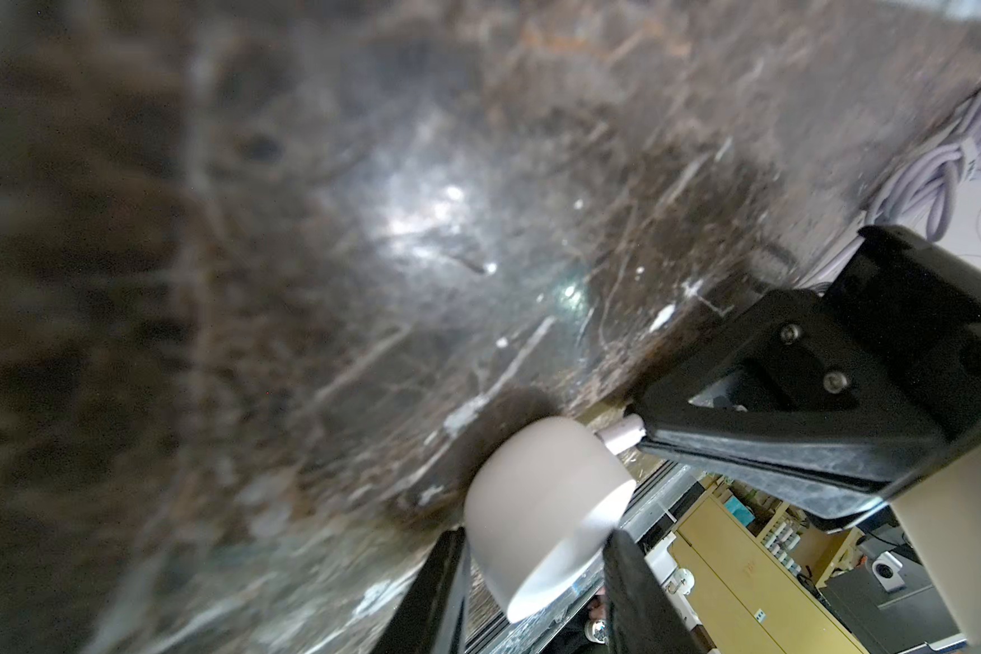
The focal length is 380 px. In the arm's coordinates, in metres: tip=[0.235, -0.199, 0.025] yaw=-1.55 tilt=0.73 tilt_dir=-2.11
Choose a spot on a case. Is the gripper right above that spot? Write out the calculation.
Case: pixel (540, 505)
Spot straight below the gripper: (533, 548)
Offset right in the image ≈ 0.003 m
Offset up in the image ≈ 0.026 m
Image right, in the arm's axes = (cos(yaw), sin(yaw)) = (cos(-1.55), sin(-1.55)) = (0.021, -1.000)
Image up, in the arm's axes = (-sin(yaw), cos(yaw)) = (1.000, 0.021)
Move = offset right × image right + offset up × image up = 0.003 × (0.021, -1.000) + 0.026 × (1.000, 0.021) = (0.026, -0.002) m
New position = tip + move = (0.235, -0.199) + (0.026, -0.002) = (0.261, -0.201) m
Distance to move = √(0.026² + (-0.002)²) = 0.026 m
Lined up (within 0.02 m)? 0.026 ≥ 0.02, so no
